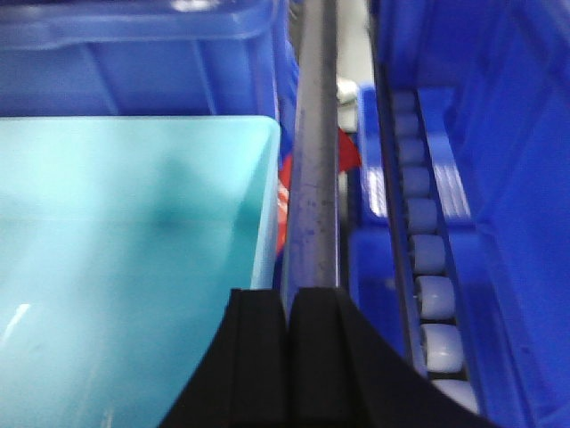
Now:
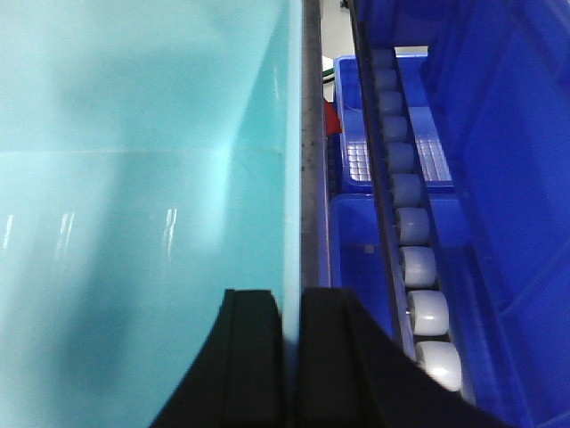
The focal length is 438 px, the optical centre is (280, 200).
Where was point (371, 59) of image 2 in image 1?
[391, 102]
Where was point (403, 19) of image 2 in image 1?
[426, 60]
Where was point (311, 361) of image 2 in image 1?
on the gripper
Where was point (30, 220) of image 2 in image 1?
out of view
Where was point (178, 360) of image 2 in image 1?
out of view
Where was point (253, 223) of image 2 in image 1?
hidden
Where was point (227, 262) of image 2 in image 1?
hidden
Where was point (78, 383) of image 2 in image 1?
out of view
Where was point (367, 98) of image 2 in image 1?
[386, 144]
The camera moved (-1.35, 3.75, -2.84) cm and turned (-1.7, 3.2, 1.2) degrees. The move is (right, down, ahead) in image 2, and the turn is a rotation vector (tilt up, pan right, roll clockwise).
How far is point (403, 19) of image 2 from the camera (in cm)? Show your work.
In image 1: (426, 60)
Lens distortion: small
With the camera's turn undone = (426, 60) rotated by (1.7, -3.2, -1.2) degrees = (398, 45)
Disparity in y = 45 - 19 = 26 px
Pixels from centre = 45 - 200 = -155 px
Depth = (focal length * move down - pixels from centre * move ahead) / disparity = (438 * 3.75 - (-155) * (-2.84)) / 26 = (1642.5 - 440.2) / 26 = 1202.3 / 26 = 46.2 cm
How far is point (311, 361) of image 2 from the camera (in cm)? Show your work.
In image 1: it moves with the camera, so can't triangulate
Depth by eye ~ 8.6 cm
